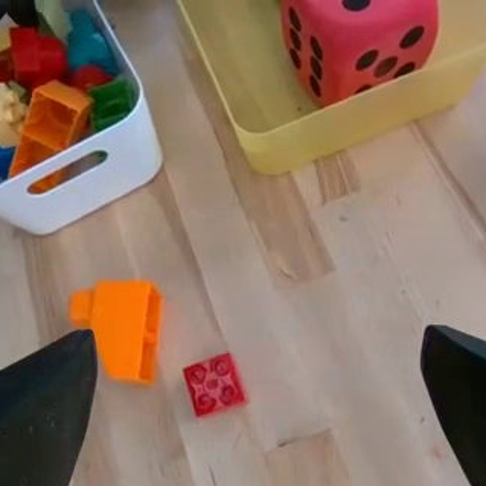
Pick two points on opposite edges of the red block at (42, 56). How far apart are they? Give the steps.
True span ≈ 3.8 cm
Edge pixels: (13, 59), (66, 55)
Span in the image = √((66 − 13)² + (59 − 55)²) = 53 px
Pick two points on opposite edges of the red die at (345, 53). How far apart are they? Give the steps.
True span ≈ 9.8 cm
Edge pixels: (288, 53), (430, 53)
Span in the image = 430 − 288 = 142 px
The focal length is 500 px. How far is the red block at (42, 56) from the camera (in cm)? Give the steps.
Distance = focal length × true span / span in the image = 500 × 3.8 / 53 = 35.8 cm
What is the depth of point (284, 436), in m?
0.306
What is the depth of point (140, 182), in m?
0.375
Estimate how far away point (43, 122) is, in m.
0.348
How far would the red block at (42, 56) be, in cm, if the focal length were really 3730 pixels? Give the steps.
Distance = focal length × true span / span in the image = 3730 × 3.8 / 53 = 267.4 cm
